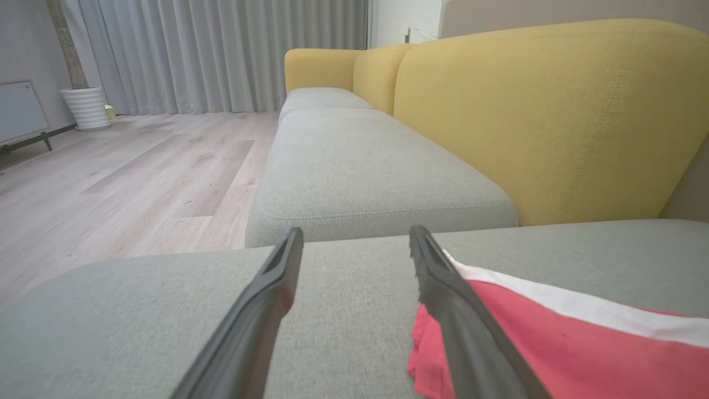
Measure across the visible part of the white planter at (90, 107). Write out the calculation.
Physical span ≈ 27.6 cm
Opposite edges: (71, 112), (103, 104)
Span in the image = √((103 - 71)² + (112 - 104)²) = 33 px
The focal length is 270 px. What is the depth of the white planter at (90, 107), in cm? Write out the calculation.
Distance = focal length × physical span / span in the image = 270 × 27.6 / 33 = 225.8 cm
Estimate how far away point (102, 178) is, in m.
1.444
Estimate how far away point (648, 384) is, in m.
0.145
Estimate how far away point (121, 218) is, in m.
1.087
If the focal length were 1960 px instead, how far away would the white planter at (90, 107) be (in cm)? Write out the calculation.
Distance = focal length × physical span / span in the image = 1960 × 27.6 / 33 = 1639.3 cm
